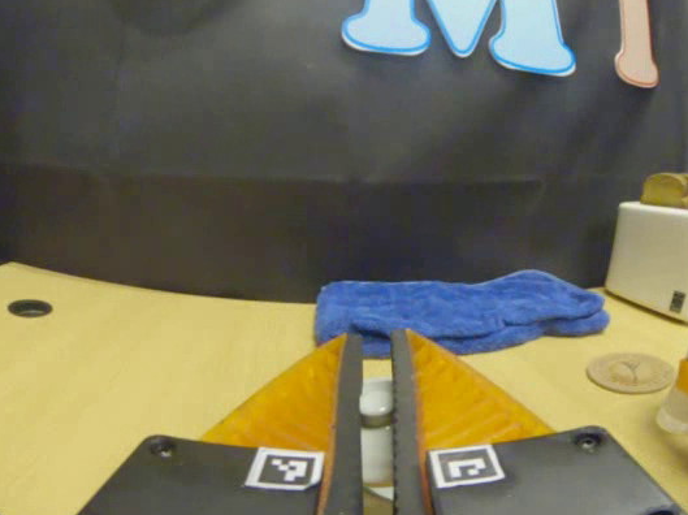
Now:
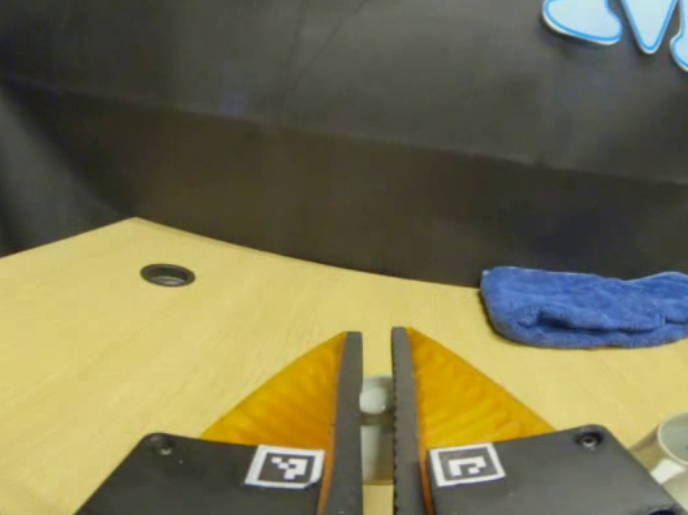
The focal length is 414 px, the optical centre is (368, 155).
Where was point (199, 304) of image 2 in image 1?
[63, 332]
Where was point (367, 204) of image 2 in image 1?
[195, 235]
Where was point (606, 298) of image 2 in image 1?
[437, 305]
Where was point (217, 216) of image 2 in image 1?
[74, 257]
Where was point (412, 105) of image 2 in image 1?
[221, 139]
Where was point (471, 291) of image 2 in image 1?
[310, 307]
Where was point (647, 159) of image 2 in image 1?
[476, 162]
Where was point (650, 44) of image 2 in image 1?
[465, 48]
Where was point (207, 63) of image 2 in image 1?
[46, 116]
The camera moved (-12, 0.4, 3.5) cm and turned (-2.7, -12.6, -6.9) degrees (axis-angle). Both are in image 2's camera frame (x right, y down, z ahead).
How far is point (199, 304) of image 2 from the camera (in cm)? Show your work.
Match in image 1: (63, 332)
Lens distortion: too large to triangulate
Depth ≈ 33.3 cm
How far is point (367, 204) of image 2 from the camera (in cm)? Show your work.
Match in image 1: (195, 235)
Lens distortion: too large to triangulate
Depth ≈ 50.5 cm
